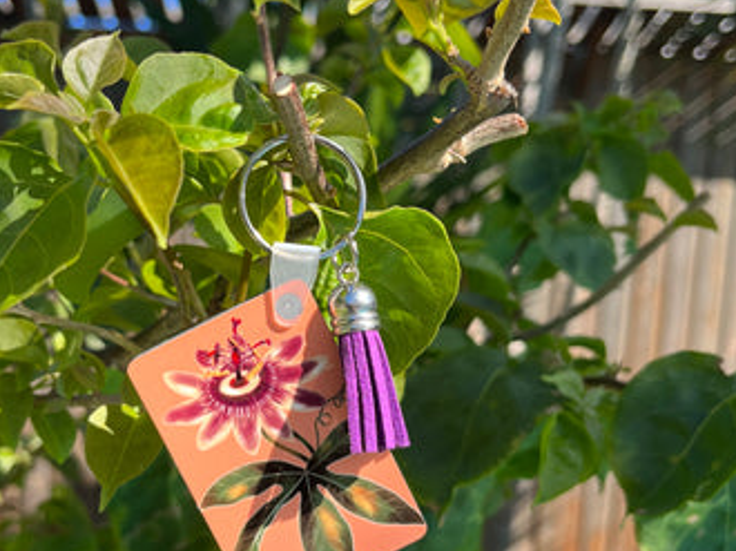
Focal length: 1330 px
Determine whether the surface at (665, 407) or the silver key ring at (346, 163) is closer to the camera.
The silver key ring at (346, 163), by the look of it.
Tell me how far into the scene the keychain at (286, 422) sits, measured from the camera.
Estimated at 32.5 cm.
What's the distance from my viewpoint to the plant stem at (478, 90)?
It's 28.9 cm away.
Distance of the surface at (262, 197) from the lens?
Its depth is about 31.6 cm.
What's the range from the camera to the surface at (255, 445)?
It's about 32.4 cm away.
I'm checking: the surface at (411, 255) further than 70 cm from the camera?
No.
